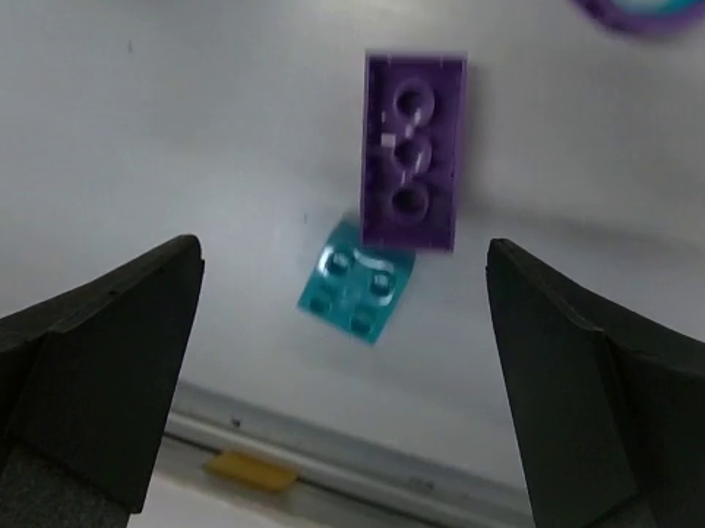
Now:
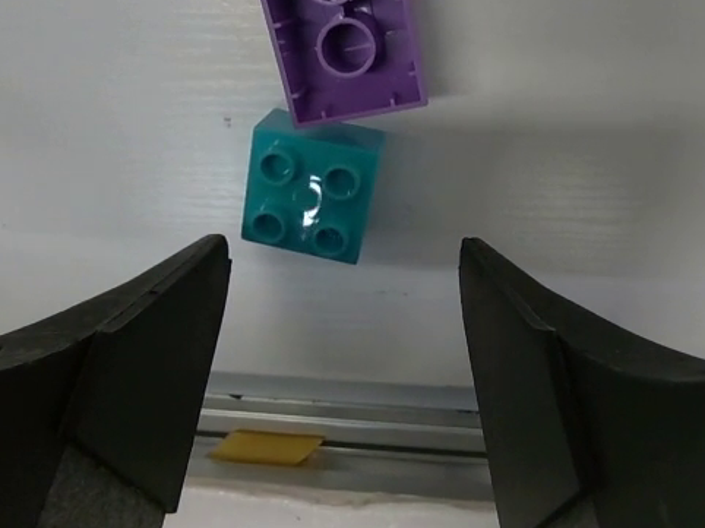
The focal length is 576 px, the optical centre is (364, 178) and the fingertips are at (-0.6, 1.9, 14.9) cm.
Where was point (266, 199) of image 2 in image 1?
[323, 285]
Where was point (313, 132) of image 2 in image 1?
[369, 249]
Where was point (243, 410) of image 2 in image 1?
[238, 435]
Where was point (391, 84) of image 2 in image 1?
[431, 233]
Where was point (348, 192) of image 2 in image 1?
[383, 295]
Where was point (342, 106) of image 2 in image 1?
[395, 238]
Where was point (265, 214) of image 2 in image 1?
[320, 296]
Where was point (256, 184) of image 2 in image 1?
[318, 273]
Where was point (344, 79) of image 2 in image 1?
[401, 221]
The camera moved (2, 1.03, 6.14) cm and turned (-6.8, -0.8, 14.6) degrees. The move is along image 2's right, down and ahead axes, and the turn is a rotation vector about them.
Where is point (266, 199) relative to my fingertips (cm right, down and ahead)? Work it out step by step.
Same point in image 1: (323, 285)
Lens distortion: small
With the camera's turn undone = (323, 285) rotated by (6.8, 0.8, -14.6) degrees = (351, 222)
Shift in x = 351 − 266 = 85 px
Pixels from centre = 351 − 364 = -13 px
Depth = (focal length × move right − pixels from centre × move ahead) / shift = (576 × 2 − (-13) × 6.14) / 85 = (1152 − (-79.82)) / 85 = 1231.82 / 85 = 14.5 cm
Right of the camera = (x − centre x) × depth / focal length = (266 − 364) × 14.5 / 576 = -2.5 cm
Down from the camera = (y − centre y) × depth / focal length = (199 − 178) × 14.5 / 576 = 0.5 cm
From the fingertips = (right, down, depth) − fingertips = (-2.5, 0.5, 14.5) − (-0.6, 1.9, 14.9) = (-1.9, -1.4, -0.4) cm
Would closing now pinch that exact spot? maybe
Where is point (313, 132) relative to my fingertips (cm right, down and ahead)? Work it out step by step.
Same point in image 1: (369, 249)
Lens distortion: small
With the camera's turn undone = (369, 249) rotated by (6.8, 0.8, -14.6) degrees = (386, 176)
Shift in x = 386 − 313 = 73 px
Pixels from centre = 386 − 364 = 22 px
Depth = (focal length × move right − pixels from centre × move ahead) / shift = (576 × 2 − 22 × 6.14) / 73 = (1152 − 135.08) / 73 = 1016.92 / 73 = 13.9 cm
Right of the camera = (x − centre x) × depth / focal length = (313 − 364) × 13.9 / 576 = -1.2 cm
Down from the camera = (y − centre y) × depth / focal length = (132 − 178) × 13.9 / 576 = -1.1 cm
From the fingertips = (right, down, depth) − fingertips = (-1.2, -1.1, 13.9) − (-0.6, 1.9, 14.9) = (-0.6, -3.0, -1.0) cm
Would closing now pinch that exact spot? no
